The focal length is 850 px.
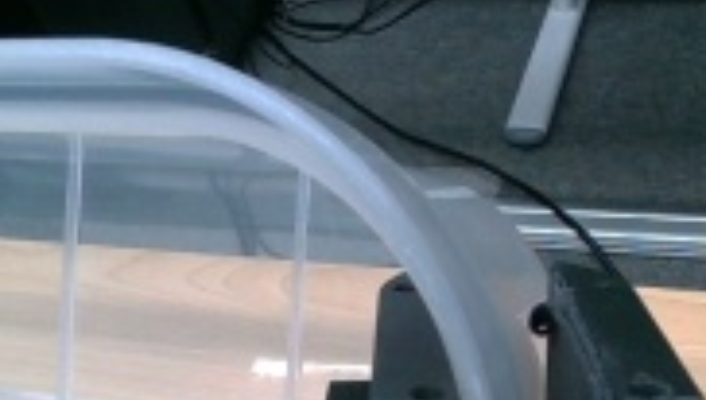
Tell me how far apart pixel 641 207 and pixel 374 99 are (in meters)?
0.551

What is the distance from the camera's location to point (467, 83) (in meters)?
1.535

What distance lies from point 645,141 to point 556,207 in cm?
24.3

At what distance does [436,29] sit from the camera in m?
1.679

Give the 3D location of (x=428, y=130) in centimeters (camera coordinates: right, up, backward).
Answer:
(13.4, 11.8, -147.0)

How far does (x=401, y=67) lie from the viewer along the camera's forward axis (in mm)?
1618

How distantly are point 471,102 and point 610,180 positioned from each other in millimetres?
314

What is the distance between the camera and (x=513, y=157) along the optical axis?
1370mm

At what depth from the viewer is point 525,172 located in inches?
52.56

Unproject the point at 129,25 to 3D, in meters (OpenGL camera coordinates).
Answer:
(-0.385, 0.302, -1.553)

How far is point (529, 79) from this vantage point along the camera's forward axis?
1.442 meters

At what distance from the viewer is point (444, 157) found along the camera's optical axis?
1411mm

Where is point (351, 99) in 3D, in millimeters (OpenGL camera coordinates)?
(1, 183, -1586)

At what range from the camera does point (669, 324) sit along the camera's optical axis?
1.016ft

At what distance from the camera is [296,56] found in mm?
1734
